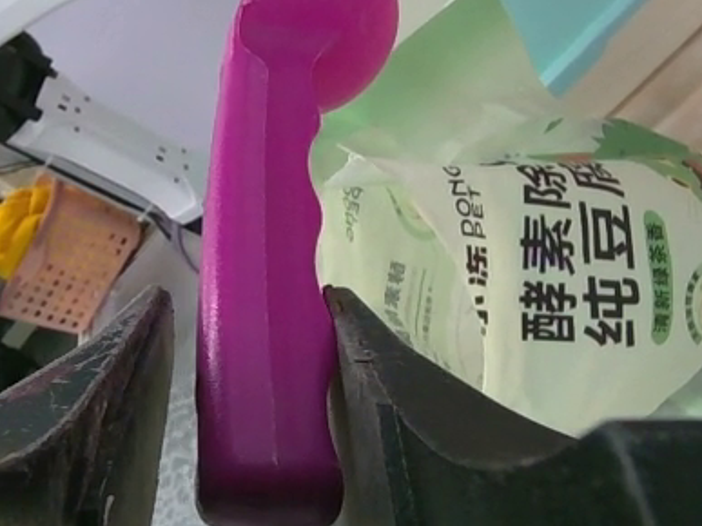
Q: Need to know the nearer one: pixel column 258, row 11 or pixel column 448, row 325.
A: pixel column 258, row 11
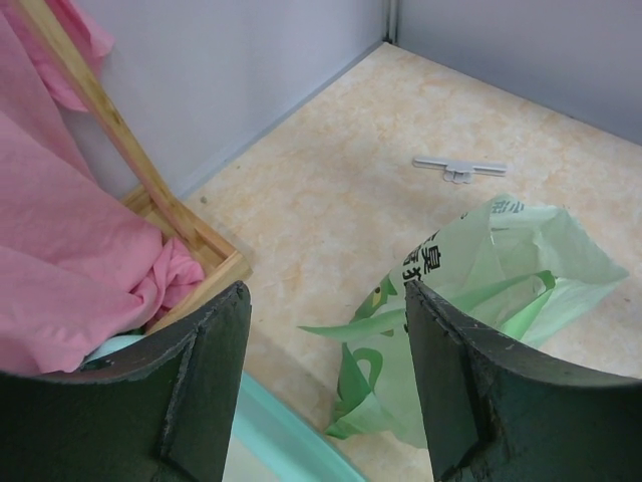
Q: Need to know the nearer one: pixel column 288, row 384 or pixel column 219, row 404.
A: pixel column 219, row 404
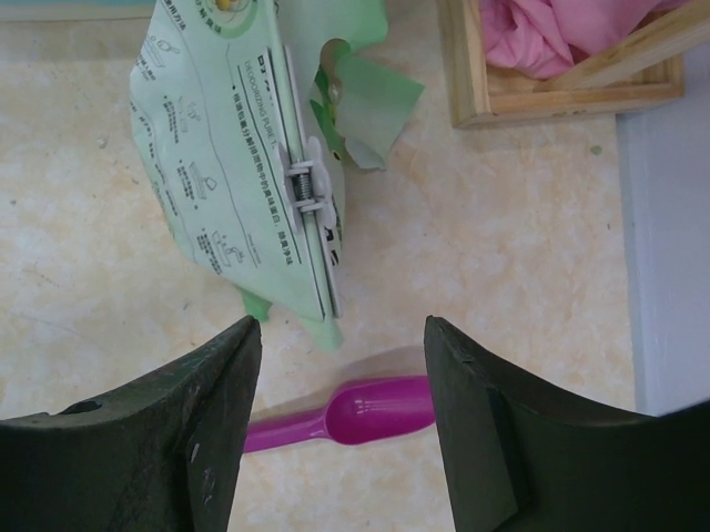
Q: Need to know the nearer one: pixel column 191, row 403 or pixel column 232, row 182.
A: pixel column 191, row 403
